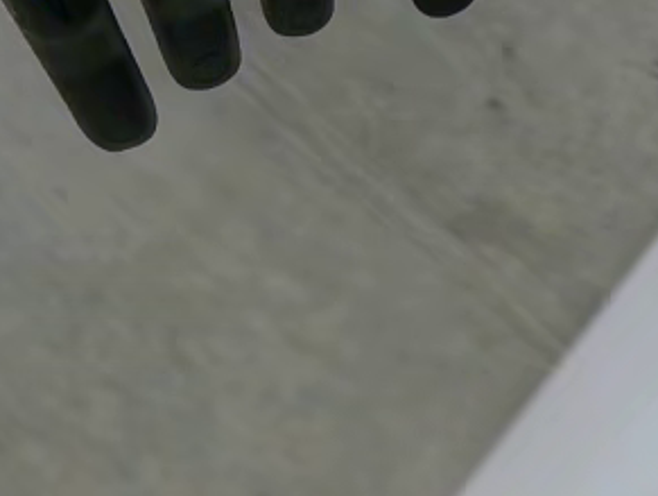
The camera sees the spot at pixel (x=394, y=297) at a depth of 598 millimetres.
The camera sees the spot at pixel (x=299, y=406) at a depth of 582 millimetres.
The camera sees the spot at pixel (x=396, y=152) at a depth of 610 millimetres.
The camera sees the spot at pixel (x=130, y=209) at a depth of 586 millimetres.
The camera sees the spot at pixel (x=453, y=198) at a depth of 611 millimetres.
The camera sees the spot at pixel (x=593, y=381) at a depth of 518 millimetres.
